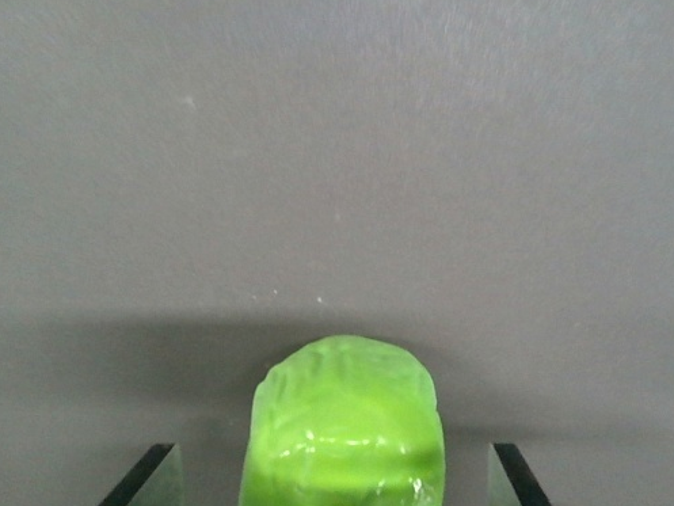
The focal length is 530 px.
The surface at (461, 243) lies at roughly 19.6 centimetres from the camera.
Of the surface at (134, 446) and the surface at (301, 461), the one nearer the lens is the surface at (301, 461).
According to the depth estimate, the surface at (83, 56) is 18.9 centimetres from the camera.
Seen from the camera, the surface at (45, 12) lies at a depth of 18.7 centimetres.
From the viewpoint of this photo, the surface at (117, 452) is 21.0 centimetres away.
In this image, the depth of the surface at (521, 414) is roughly 20.5 centimetres.
